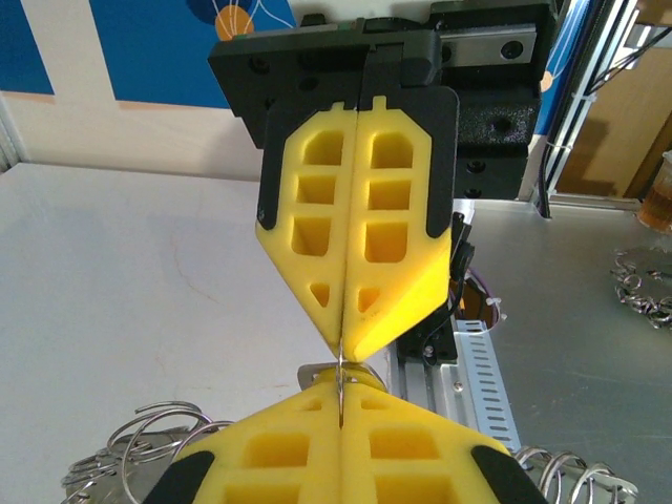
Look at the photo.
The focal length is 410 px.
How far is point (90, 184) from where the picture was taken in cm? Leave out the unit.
74.4
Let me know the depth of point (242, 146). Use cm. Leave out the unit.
77.4
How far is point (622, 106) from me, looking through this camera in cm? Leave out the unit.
85.1
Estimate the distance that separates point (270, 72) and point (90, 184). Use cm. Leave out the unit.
75.2
